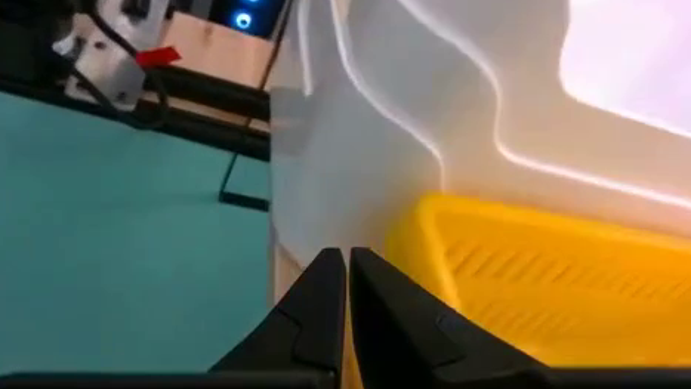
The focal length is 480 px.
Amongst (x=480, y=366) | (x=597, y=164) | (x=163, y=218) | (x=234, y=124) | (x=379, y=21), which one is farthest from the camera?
(x=234, y=124)

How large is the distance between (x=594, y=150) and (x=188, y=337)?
24.5cm

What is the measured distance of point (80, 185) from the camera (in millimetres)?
314

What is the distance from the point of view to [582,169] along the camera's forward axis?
13.7 centimetres

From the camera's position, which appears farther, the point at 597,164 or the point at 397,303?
the point at 597,164

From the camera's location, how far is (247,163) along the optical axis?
0.390 meters

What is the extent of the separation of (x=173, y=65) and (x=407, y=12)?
33.6cm

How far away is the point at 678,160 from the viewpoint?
14.0 centimetres

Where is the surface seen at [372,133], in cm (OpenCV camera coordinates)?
(0.7, -1.6, 12.6)

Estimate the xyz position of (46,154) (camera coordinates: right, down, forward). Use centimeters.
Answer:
(-20.6, -2.8, 31.7)

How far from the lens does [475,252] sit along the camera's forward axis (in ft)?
0.468

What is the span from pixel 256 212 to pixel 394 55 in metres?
0.269

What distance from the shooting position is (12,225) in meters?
0.279

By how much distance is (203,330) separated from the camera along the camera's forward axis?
0.294 m

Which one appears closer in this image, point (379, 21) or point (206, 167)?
point (379, 21)

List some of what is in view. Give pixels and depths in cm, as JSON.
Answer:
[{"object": "yellow basket", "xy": [580, 284], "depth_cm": 16.3}]

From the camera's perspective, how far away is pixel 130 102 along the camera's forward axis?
0.361 metres

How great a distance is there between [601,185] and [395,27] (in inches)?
3.00
